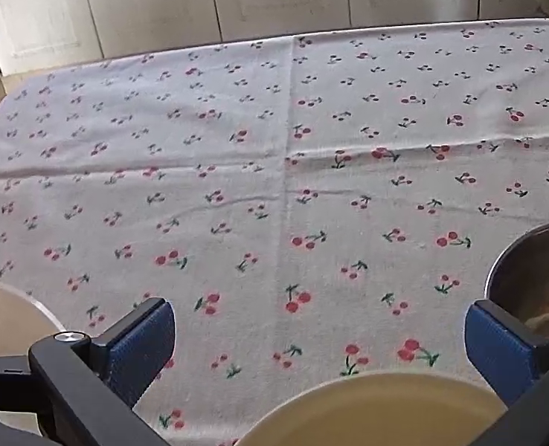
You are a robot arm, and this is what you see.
depth margin the point at (x=53, y=18) over the point at (x=371, y=131) = 44.5 inches
distance from the point at (x=53, y=18) to the point at (x=480, y=415) = 63.9 inches
range to the point at (x=446, y=73) = 14.3 inches
estimated depth of the point at (x=150, y=199) = 11.8 inches
larger camera distance the point at (x=480, y=415) or the point at (x=181, y=117) = The point at (x=181, y=117)
